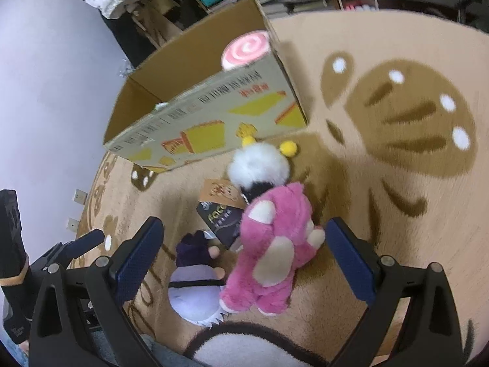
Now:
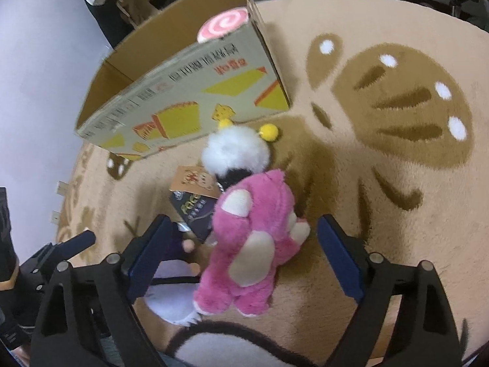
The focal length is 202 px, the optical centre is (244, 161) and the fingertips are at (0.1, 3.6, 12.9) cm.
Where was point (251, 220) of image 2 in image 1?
[274, 227]
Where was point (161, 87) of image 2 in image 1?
[191, 108]
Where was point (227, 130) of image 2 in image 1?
[251, 146]
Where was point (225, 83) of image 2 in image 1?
[249, 104]
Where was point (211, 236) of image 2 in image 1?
[235, 242]
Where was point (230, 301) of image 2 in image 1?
[253, 300]
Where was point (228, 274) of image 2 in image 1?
[252, 275]
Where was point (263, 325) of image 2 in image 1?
[281, 324]
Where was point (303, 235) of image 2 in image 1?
[319, 241]
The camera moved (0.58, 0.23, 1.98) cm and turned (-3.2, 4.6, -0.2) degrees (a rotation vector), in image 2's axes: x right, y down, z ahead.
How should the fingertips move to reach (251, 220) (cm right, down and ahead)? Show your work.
Same point in image 1: (274, 227)
Lens distortion: small
With the camera's turn undone = (274, 227) rotated by (3.2, -4.6, 0.2) degrees = (257, 214)
Parallax in x = 257 - 251 = 6 px, too small to triangulate
Estimated depth: about 12.4 cm
Right of the camera = (x - centre x) * depth / focal length = (251 - 244) * 12.4 / 202 = 0.4 cm
Down from the camera = (y - centre y) * depth / focal length = (220 - 161) * 12.4 / 202 = 3.6 cm
From the fingertips = (right, down, depth) - fingertips = (0.4, 3.6, 12.4) - (0.1, 3.6, 12.9) = (0.3, 0.0, -0.5) cm
If I closed now, would that point be between the fingertips? yes
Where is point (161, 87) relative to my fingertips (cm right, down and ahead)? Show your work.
Same point in image 1: (191, 108)
Lens distortion: too large to triangulate
Estimated depth: about 14.7 cm
Right of the camera: about -6.8 cm
Down from the camera: about -6.1 cm
From the fingertips = (right, down, depth) - fingertips = (-6.8, -6.1, 14.7) - (0.1, 3.6, 12.9) = (-6.9, -9.7, 1.8) cm
If I closed now, would that point be between the fingertips? no
